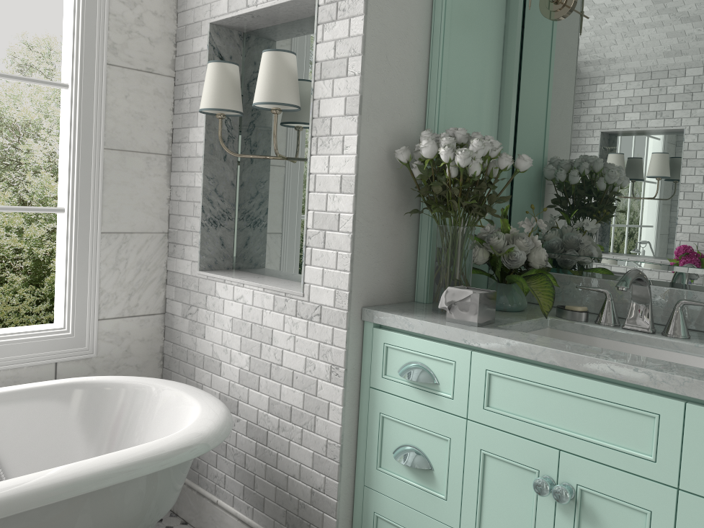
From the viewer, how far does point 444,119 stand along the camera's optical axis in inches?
93.6

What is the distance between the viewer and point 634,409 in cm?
162

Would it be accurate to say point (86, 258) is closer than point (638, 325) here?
No

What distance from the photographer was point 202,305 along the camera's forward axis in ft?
9.27

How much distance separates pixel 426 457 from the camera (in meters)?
2.09

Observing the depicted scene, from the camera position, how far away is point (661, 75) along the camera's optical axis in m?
2.21

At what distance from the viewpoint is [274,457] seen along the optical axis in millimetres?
2503

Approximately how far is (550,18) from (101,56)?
1862 mm

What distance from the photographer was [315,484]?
2.35 m

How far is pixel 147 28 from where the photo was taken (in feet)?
9.26

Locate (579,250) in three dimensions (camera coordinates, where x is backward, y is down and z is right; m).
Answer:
(-2.44, -0.05, 0.87)

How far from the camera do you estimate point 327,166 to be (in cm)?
225

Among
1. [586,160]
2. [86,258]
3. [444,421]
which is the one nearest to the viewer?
[444,421]

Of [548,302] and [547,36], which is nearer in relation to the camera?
[548,302]

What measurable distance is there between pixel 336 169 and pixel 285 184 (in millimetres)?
528

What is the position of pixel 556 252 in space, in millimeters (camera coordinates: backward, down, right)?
(-2509, -46, 802)

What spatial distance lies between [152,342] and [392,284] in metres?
1.31

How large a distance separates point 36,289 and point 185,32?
18.6 feet

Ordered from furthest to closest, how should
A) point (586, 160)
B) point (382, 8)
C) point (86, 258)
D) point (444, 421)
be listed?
point (86, 258)
point (586, 160)
point (382, 8)
point (444, 421)

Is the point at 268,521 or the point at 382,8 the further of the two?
the point at 268,521

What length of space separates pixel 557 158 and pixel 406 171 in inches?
24.7

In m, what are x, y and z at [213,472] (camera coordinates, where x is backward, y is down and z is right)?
(-2.80, 0.90, -0.60)

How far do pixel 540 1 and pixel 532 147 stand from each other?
574 mm
